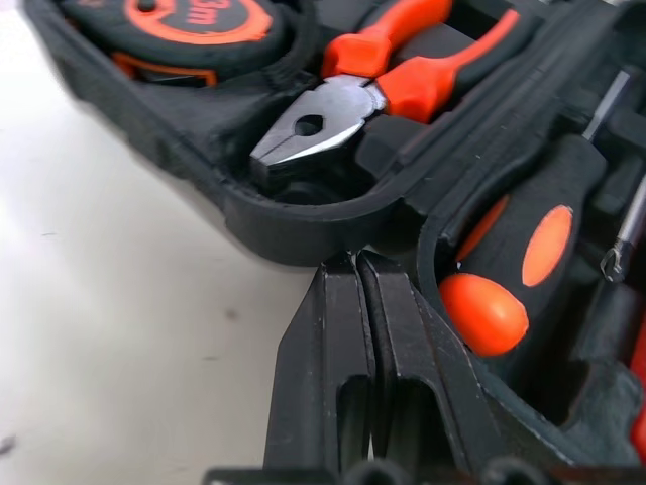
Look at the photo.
Prompt: nearer the camera? the spot at pixel (429, 355) or the spot at pixel (436, 160)
Response: The spot at pixel (429, 355), I think.

Prompt: The spot at pixel (349, 290) or the spot at pixel (397, 56), farther from camera?
Response: Looks like the spot at pixel (397, 56).

Prompt: the camera and the spot at pixel (180, 185) more than 25cm apart? Write 1 for yes and 0 for no.
Response: 0

Prompt: Judging by depth only, is the spot at pixel (200, 414) nearer to the viewer than the spot at pixel (572, 96)? Write 1 for yes and 0 for no.
Response: 1

